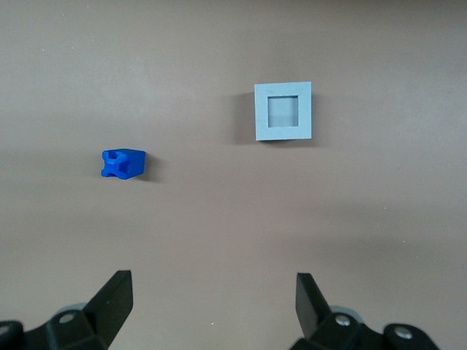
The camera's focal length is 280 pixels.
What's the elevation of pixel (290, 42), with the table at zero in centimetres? Relative to the table, the height of pixel (290, 42) is 0.0 cm.
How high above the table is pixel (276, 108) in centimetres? Measured up from the table, pixel (276, 108) is at 6.8 cm.
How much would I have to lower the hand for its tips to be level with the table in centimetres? To bring its tips level with the table, the hand must descend 39.7 cm.
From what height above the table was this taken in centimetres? The lens's height over the table is 54.3 cm.
